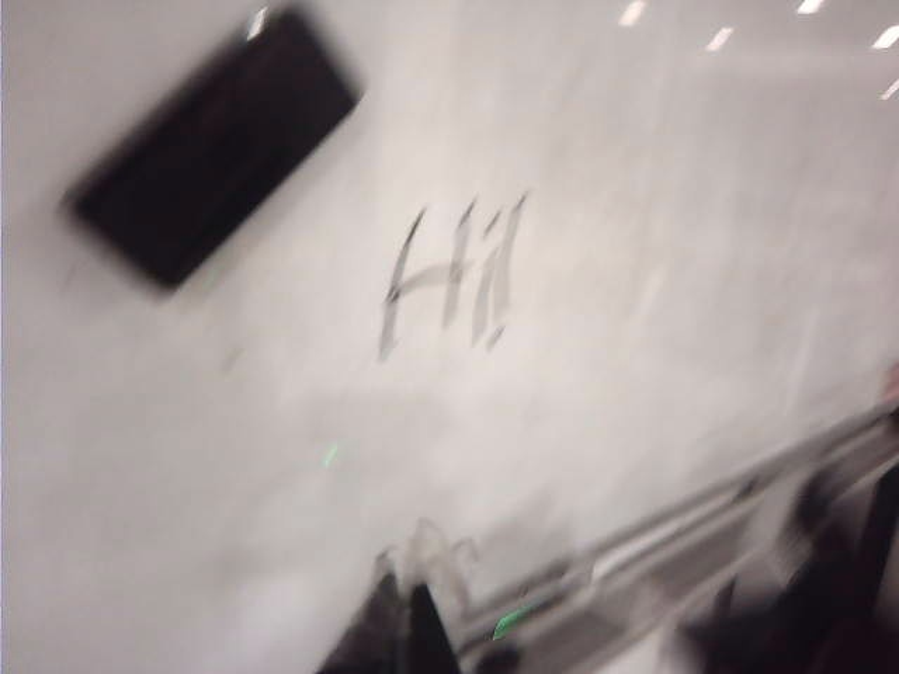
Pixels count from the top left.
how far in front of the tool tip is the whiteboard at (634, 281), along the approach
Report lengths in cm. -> 39.5
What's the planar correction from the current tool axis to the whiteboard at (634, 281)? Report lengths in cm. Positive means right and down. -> [14.1, 12.3]
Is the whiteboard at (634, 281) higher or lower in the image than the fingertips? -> higher
